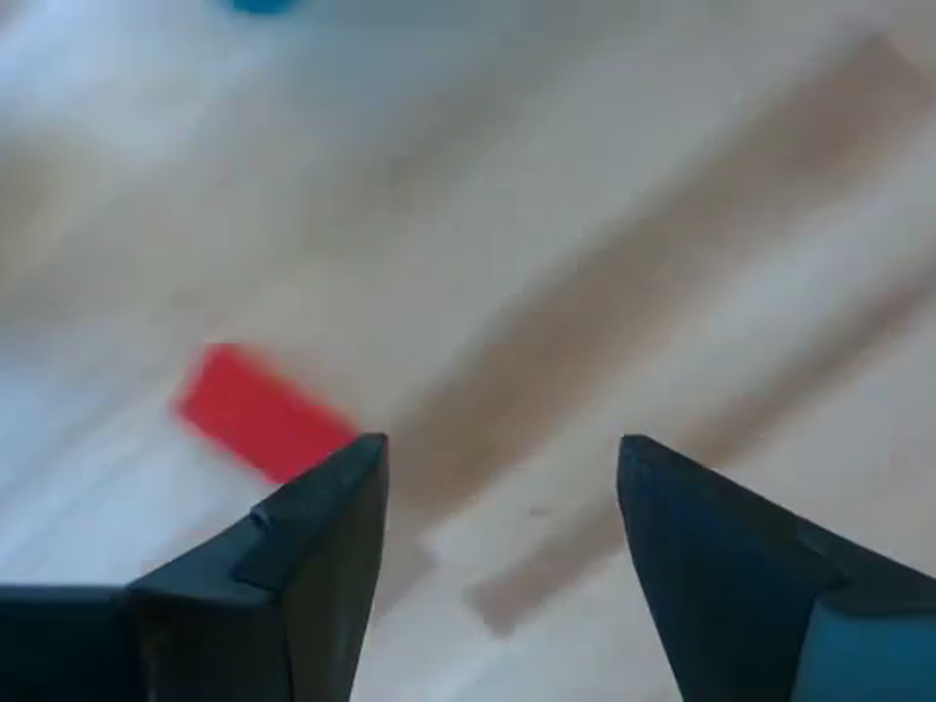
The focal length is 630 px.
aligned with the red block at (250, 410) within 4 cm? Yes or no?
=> no
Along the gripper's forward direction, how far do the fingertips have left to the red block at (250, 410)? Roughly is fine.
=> roughly 12 cm
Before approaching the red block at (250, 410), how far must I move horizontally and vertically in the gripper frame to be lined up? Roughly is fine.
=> left: 9 cm and down: 4 cm
